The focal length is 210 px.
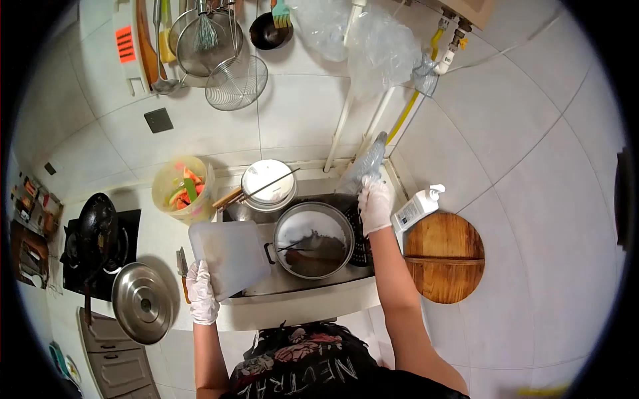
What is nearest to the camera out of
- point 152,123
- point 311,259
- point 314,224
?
point 152,123

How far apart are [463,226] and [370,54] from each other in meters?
0.553

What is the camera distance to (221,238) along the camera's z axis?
42.8 centimetres

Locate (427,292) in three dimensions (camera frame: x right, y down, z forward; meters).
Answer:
(0.403, 0.346, 0.627)

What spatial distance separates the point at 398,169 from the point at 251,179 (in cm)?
63.9

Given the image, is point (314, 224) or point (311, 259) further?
point (314, 224)

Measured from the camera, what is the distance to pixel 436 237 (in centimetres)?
61.3

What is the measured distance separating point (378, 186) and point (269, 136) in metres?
0.446

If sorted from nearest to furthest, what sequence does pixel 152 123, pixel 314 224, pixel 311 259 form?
pixel 152 123, pixel 311 259, pixel 314 224

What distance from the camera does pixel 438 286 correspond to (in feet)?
1.929

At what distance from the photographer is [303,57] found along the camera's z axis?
1.440 ft

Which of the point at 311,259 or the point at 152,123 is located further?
the point at 311,259

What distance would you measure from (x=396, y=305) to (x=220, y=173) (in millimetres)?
764

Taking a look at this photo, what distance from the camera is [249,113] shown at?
57.4 centimetres

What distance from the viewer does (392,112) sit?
27.98 inches

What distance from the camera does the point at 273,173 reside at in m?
0.728

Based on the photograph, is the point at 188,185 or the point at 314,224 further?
the point at 314,224

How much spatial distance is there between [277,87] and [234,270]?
0.497 m

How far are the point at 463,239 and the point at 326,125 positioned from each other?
1.992 feet

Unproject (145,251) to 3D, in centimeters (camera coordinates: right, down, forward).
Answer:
(-67.1, 20.0, 56.5)

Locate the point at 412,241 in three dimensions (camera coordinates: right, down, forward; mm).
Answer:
(357, 159, 712)

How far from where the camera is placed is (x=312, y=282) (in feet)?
2.714

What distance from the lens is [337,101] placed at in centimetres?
61.0
